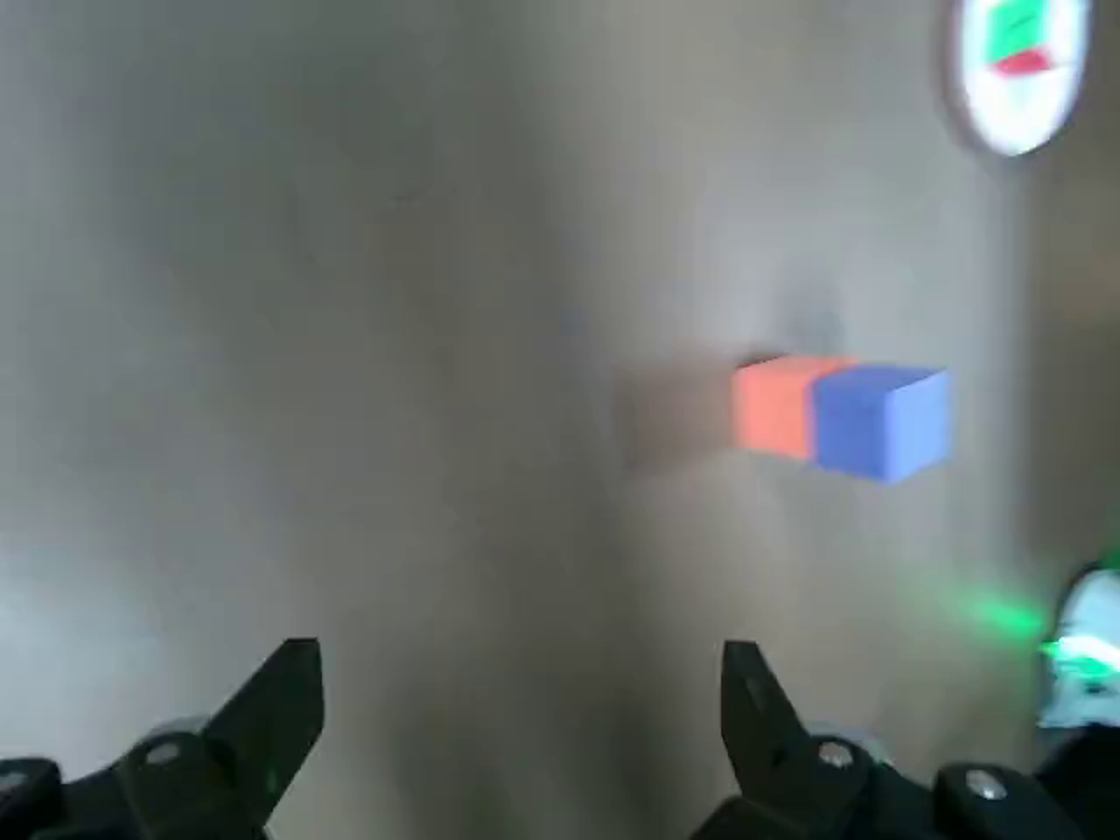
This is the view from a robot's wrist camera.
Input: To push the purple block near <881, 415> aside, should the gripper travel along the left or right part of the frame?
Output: right
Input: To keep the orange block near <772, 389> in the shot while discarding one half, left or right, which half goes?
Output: left
